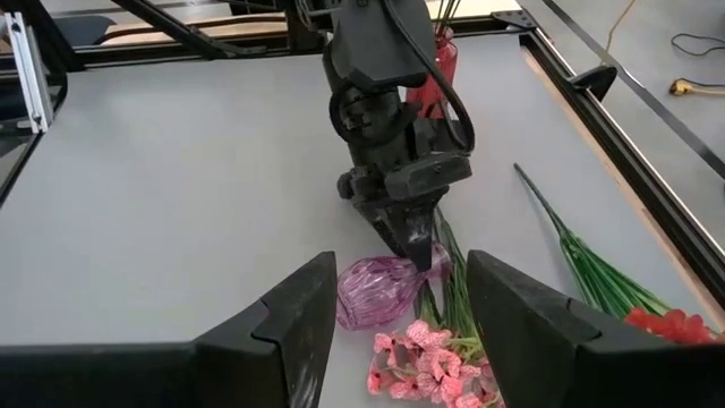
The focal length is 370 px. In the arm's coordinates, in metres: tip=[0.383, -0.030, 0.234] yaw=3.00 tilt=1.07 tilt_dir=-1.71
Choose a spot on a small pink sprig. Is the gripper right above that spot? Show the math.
Small pink sprig: pixel (419, 368)
Where the gripper would land: below the image
Offset right in the image ~ 0.029 m
Offset up in the image ~ 0.030 m
Image right, in the arm's axes = (cos(yaw), sin(yaw)) = (cos(3.00), sin(3.00)) = (-0.990, 0.141)
Image up, in the arm's axes = (-sin(yaw), cos(yaw)) = (-0.141, -0.990)
Move = offset right * image right + offset up * image up = 0.029 * (-0.990, 0.141) + 0.030 * (-0.141, -0.990) = (-0.033, -0.026) m
New position = tip + move = (0.383, -0.030) + (-0.033, -0.026) = (0.350, -0.056) m
Distance to move = sqrt((-0.033)**2 + (-0.026)**2) = 0.042 m
Lined up (within 0.02 m)? 0.042 >= 0.02, so no
